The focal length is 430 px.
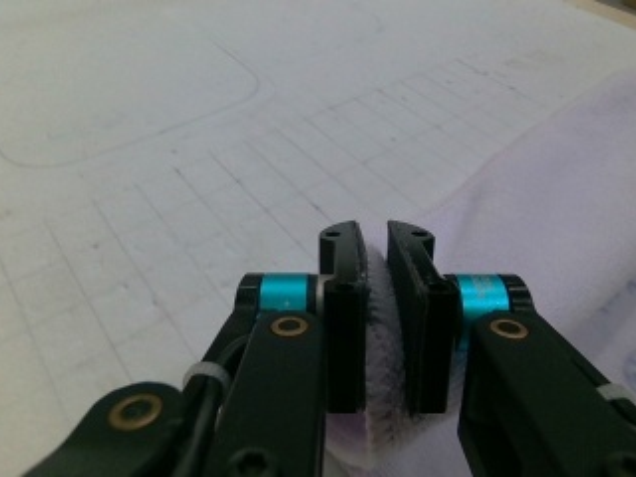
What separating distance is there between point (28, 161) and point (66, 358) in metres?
0.114

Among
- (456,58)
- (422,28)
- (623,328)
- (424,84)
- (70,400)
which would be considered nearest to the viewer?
(70,400)

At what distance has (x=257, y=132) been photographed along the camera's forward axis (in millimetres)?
237

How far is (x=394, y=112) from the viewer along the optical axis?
25.9 centimetres

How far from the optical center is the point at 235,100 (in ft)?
0.841

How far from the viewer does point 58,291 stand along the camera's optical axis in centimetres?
16.2

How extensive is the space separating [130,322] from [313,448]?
12.6 cm

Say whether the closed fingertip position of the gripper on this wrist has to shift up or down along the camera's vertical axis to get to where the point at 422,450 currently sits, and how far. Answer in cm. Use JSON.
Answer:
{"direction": "down", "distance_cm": 4.7}

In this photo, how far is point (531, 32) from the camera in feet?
1.173

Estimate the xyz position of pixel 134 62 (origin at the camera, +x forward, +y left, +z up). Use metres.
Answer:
(0.278, 0.117, 0.113)

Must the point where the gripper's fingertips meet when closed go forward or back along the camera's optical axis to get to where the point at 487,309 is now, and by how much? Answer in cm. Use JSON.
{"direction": "back", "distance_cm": 3.3}

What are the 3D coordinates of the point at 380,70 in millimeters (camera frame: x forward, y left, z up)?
(293, -43, 115)

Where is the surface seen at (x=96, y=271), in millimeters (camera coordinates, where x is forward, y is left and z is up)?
(169, 86, -13)

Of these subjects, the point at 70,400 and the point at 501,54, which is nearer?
the point at 70,400

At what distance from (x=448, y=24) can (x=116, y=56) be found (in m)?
0.257

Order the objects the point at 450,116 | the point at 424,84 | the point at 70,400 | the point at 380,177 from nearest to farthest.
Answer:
the point at 70,400, the point at 380,177, the point at 450,116, the point at 424,84

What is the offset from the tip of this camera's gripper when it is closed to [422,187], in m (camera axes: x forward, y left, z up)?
(0.102, -0.040, 0.033)

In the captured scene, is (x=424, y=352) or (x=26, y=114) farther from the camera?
(x=26, y=114)

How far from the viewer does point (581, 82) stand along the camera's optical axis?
0.996 feet

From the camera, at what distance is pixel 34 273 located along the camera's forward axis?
16.7cm

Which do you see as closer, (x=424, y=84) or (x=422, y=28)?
(x=424, y=84)

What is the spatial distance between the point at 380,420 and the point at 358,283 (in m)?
0.030

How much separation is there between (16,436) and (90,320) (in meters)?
0.040

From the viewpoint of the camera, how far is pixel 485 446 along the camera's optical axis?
0.067 m

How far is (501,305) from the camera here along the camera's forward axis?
8.0 centimetres

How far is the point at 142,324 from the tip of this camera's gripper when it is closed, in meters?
0.089

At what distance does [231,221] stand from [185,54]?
0.522 feet
